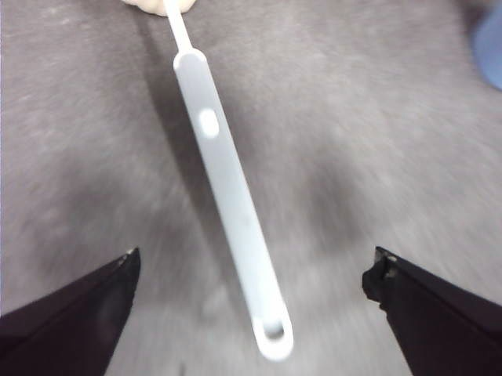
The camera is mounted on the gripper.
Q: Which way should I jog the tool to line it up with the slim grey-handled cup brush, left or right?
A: left
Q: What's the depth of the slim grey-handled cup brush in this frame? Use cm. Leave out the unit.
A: 19.4
